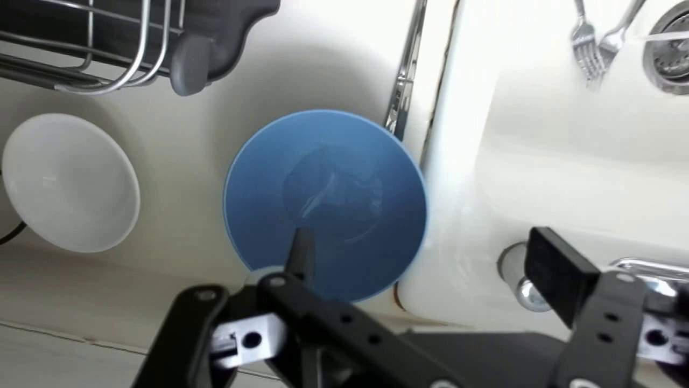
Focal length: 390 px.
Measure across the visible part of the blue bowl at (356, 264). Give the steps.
Physical size ≈ 16.7 cm
Edge pixels: (229, 170), (424, 232)
Apparent size = √((424 - 229)² + (232 - 170)²) = 205 px
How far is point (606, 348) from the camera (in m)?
0.081
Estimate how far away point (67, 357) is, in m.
0.339
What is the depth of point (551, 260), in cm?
14.1
